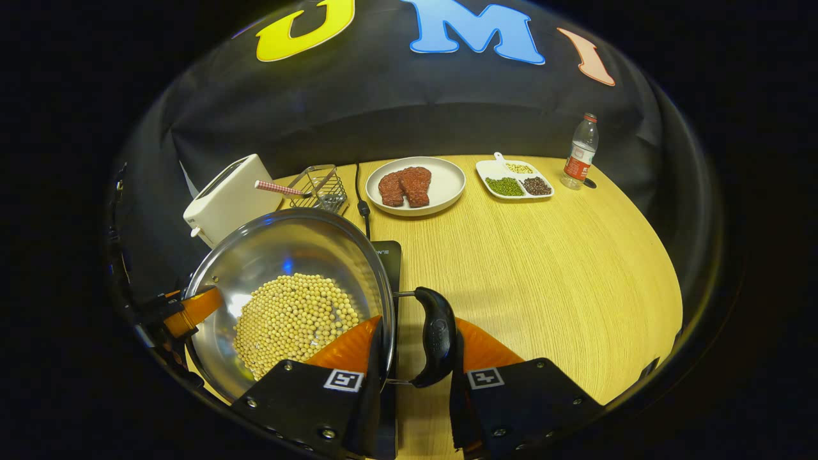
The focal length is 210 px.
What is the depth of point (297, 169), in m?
0.541
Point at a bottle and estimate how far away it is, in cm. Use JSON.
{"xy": [575, 167], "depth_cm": 33.4}
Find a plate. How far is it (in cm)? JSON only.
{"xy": [447, 186], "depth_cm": 41.0}
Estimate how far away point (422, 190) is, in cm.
38.9
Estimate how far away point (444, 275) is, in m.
0.279
